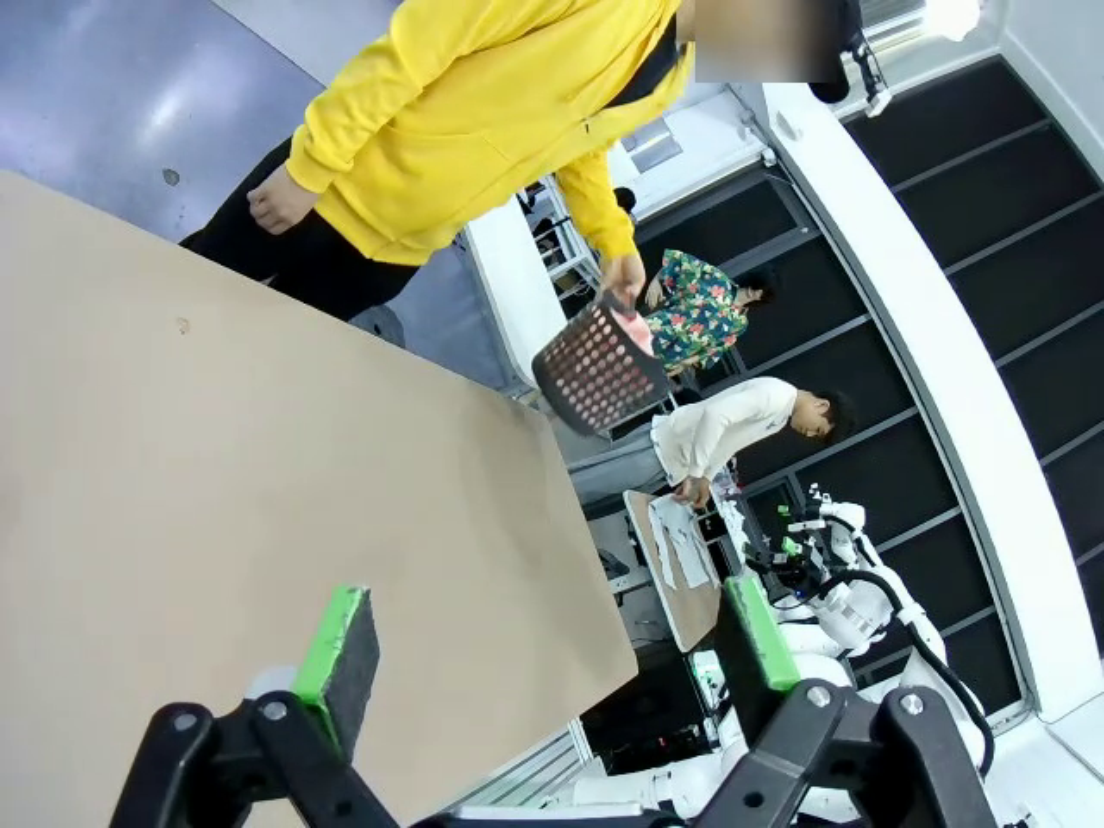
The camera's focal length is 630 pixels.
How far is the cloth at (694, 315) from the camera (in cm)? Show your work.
Physical size: about 47.3 cm
Opposite edges: (662, 307), (746, 328)
Size in pixels = sqrt((746 - 662)^2 + (328 - 307)^2) = 87 px
Distance from the camera = focal length * physical size / size in pixels = 630 * 47.3 / 87 = 342.5 cm
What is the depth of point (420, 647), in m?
0.646
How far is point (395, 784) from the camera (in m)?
0.511
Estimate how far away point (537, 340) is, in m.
1.582
